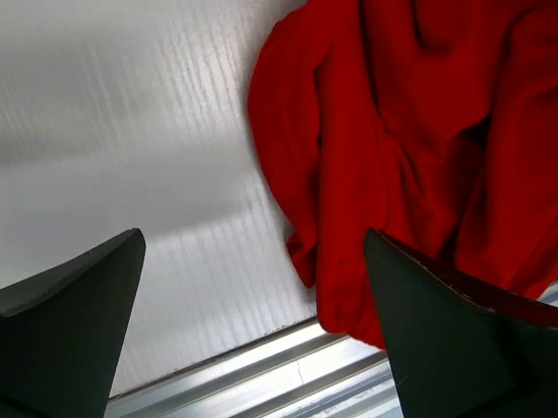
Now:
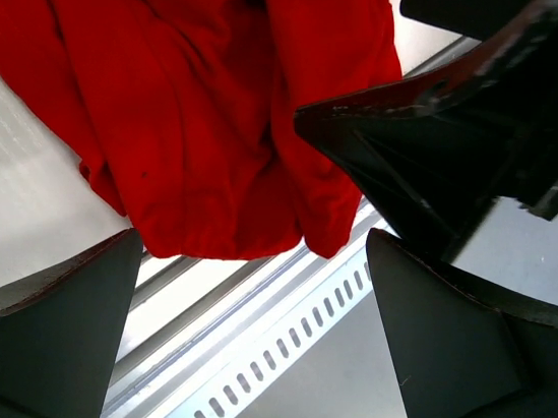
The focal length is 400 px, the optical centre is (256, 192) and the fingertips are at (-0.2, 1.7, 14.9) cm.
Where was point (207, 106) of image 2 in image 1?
[406, 213]
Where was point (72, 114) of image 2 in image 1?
[303, 201]
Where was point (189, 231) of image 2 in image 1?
[362, 320]
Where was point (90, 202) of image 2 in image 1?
[284, 268]
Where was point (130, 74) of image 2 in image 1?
[359, 179]
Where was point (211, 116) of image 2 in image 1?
[406, 223]
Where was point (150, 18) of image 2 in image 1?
[384, 133]
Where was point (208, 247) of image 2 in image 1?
[373, 337]
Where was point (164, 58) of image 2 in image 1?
[386, 169]
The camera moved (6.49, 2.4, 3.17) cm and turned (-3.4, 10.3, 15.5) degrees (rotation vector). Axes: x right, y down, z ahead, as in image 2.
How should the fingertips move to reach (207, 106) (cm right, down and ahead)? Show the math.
In image 1: (406, 213)
Lens distortion: small
Corrected for the turn = (406, 213) rotated by (3.4, -10.3, -15.5) degrees = (326, 160)
Parallax in x = 326 − 207 = 119 px
Pixels from centre = 326 − 256 = 70 px
Depth = (focal length × move right − pixels from centre × move ahead) / parallax = (400 × 6.49 − 70 × 3.17) / 119 = (2596 − 221.9) / 119 = 2374.1 / 119 = 20.0 cm
Right of the camera = (x − centre x) × depth / focal length = (207 − 256) × 20.0 / 400 = -2.5 cm
Down from the camera = (y − centre y) × depth / focal length = (106 − 192) × 20.0 / 400 = -4.3 cm
From the fingertips = (right, down, depth) − fingertips = (-2.5, -4.3, 20.0) − (-0.2, 1.7, 14.9) = (-2.3, -6.0, 5.1) cm
Is that point where the fingertips would close? no
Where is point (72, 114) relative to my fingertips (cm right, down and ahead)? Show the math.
In image 1: (303, 201)
Lens distortion: small
Corrected for the turn = (303, 201) rotated by (3.4, -10.3, -15.5) degrees = (229, 174)
Parallax in x = 229 − 72 = 157 px
Pixels from centre = 229 − 256 = -27 px
Depth = (focal length × move right − pixels from centre × move ahead) / parallax = (400 × 6.49 − (-27) × 3.17) / 157 = (2596 − (-85.59)) / 157 = 2681.59 / 157 = 17.1 cm
Right of the camera = (x − centre x) × depth / focal length = (72 − 256) × 17.1 / 400 = -7.9 cm
Down from the camera = (y − centre y) × depth / focal length = (114 − 192) × 17.1 / 400 = -3.3 cm
From the fingertips = (right, down, depth) − fingertips = (-7.9, -3.3, 17.1) − (-0.2, 1.7, 14.9) = (-7.7, -5.0, 2.2) cm
Is that point where the fingertips would close? no
